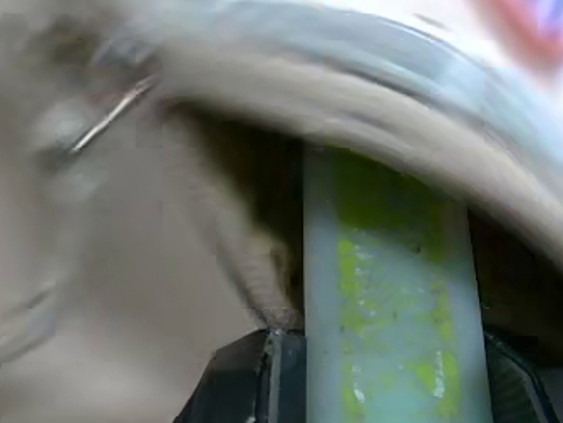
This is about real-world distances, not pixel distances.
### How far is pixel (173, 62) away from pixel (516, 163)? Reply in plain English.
roughly 4.4 cm

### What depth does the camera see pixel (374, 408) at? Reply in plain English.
Close to 7.5 cm.

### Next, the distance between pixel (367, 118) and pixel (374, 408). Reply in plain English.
That's roughly 3.5 cm.

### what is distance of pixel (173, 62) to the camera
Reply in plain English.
8.3 cm.

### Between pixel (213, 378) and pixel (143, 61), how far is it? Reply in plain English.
About 4.0 cm.

